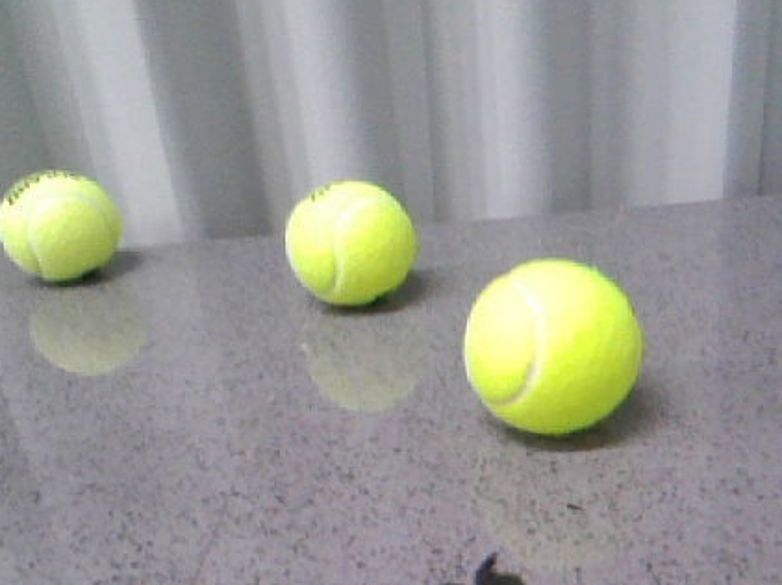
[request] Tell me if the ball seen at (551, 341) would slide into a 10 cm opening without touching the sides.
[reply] yep
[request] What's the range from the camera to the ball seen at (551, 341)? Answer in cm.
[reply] approx. 32 cm
